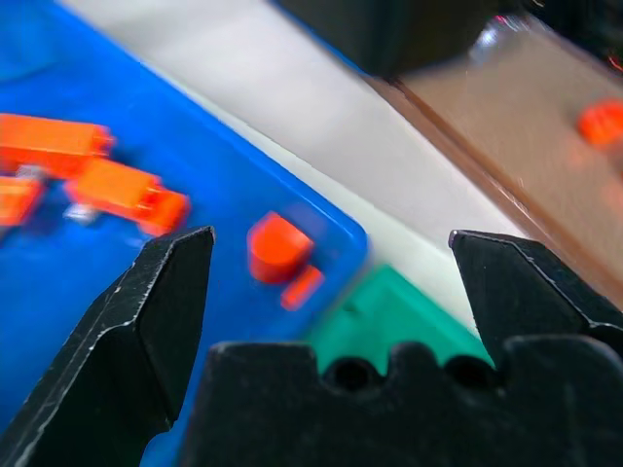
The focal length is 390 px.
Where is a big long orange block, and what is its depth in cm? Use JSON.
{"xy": [59, 146], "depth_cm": 22.7}
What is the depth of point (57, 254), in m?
0.219
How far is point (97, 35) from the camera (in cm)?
24.2
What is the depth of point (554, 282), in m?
0.066
